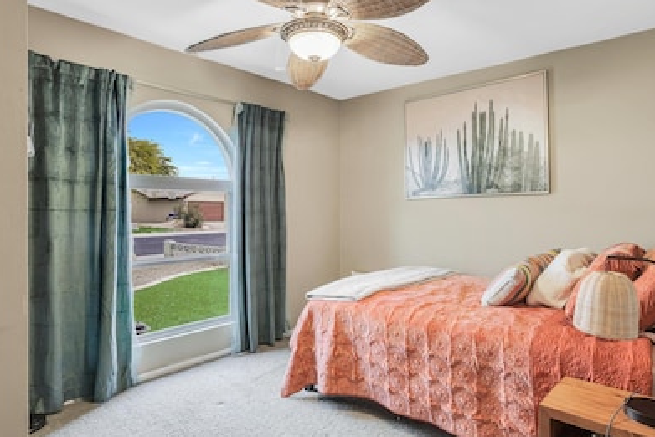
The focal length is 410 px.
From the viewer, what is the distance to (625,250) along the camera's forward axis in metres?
2.21

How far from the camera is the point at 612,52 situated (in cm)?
297

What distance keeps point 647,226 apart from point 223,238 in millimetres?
3318

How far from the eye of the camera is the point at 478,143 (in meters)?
3.56

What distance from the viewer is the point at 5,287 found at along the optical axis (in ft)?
2.97

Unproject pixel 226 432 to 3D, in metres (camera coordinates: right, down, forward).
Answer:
(-0.57, 1.20, 2.35)

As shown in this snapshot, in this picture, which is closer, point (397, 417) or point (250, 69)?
point (397, 417)

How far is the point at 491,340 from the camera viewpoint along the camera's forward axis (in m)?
2.02

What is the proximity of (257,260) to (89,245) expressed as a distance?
1361 millimetres

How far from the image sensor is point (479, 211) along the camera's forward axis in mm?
3637

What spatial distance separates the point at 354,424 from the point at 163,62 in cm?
287

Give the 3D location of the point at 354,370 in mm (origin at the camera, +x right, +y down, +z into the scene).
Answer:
(163, 933, 2573)

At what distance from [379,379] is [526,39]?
8.35ft

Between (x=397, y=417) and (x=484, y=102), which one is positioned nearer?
(x=397, y=417)

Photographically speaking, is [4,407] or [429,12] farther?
[429,12]

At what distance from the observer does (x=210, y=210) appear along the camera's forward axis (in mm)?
3746

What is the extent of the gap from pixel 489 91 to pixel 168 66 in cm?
263

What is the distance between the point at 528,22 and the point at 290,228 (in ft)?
8.51

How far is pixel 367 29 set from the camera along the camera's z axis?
81.4 inches

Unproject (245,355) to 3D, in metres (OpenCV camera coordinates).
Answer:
(-0.71, 1.18, 3.60)

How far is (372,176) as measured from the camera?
14.3ft

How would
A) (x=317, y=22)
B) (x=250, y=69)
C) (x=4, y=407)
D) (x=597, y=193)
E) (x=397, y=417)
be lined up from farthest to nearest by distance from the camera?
1. (x=250, y=69)
2. (x=597, y=193)
3. (x=397, y=417)
4. (x=317, y=22)
5. (x=4, y=407)

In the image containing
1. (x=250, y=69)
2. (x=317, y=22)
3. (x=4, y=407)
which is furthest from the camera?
(x=250, y=69)
